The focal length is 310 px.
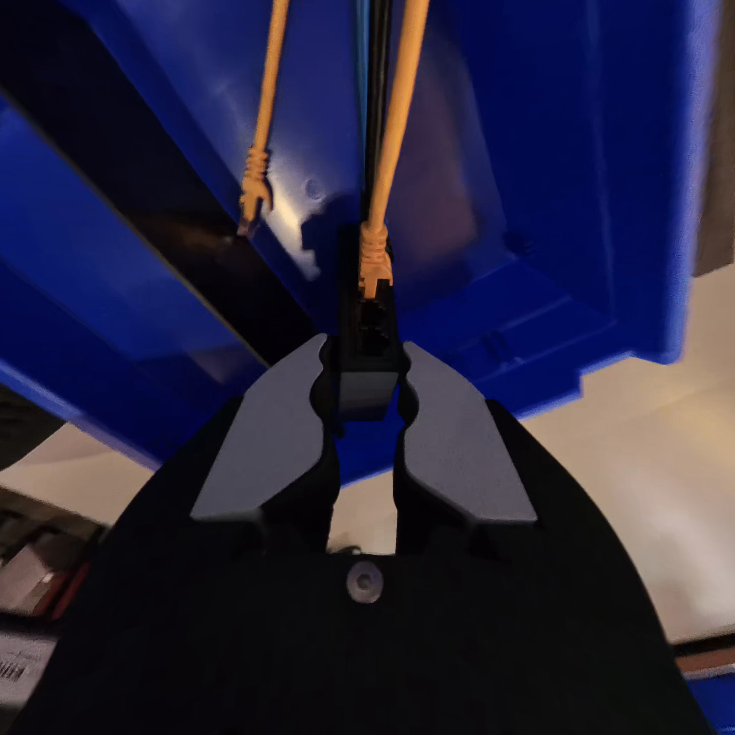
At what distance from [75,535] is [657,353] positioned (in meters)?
2.55

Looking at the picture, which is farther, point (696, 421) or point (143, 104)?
point (696, 421)

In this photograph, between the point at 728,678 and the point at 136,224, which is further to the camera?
the point at 728,678

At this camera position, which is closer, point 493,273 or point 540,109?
point 540,109

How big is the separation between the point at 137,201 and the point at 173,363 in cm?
14.2

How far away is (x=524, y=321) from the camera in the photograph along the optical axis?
15.8 centimetres

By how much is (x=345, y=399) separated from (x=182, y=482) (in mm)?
71

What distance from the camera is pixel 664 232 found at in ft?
0.30

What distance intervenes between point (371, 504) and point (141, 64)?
14.76 inches

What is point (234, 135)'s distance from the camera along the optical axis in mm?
148

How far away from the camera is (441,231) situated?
0.18 meters

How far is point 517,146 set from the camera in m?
0.13

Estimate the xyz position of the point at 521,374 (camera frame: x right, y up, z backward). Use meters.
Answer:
(0.070, -0.003, -0.140)

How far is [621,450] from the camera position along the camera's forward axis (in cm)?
35.5

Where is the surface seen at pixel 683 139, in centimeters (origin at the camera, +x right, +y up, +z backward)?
(7.7, 5.5, -7.5)

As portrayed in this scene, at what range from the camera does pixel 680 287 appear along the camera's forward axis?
0.320 ft

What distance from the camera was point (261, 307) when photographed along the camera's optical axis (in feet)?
0.50
